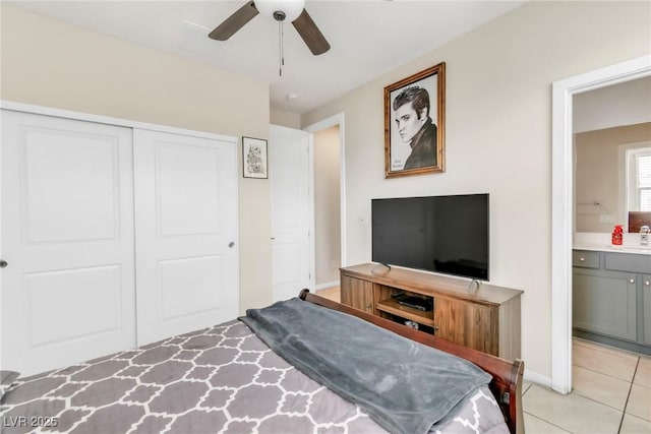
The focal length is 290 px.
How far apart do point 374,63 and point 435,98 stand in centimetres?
73

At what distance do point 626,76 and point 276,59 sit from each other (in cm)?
260

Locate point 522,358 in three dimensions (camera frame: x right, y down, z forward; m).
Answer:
(1.48, 1.07, 2.21)

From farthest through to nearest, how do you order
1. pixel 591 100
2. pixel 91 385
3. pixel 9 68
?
pixel 591 100
pixel 9 68
pixel 91 385

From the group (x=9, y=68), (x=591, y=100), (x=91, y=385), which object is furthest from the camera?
(x=591, y=100)

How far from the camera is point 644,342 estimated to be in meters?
2.40

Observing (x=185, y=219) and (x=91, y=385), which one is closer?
(x=91, y=385)

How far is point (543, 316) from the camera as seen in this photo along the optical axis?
206cm

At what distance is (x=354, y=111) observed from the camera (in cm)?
349

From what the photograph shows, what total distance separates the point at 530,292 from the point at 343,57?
2.53m

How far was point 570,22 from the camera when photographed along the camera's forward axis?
1.92 m

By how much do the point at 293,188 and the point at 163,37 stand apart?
2092 mm

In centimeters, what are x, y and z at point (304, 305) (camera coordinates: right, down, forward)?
(-13, 57, 189)

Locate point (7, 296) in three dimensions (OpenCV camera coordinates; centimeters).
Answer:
(-222, 55, 204)

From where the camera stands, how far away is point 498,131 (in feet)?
7.44

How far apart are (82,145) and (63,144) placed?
115 mm

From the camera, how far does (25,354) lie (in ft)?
6.94

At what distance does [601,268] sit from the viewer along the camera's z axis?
8.52ft

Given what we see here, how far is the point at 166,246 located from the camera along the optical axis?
8.84ft

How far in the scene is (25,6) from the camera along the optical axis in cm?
209

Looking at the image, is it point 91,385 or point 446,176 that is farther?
point 446,176

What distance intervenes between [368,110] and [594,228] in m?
2.67

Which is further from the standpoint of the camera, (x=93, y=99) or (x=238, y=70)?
(x=238, y=70)
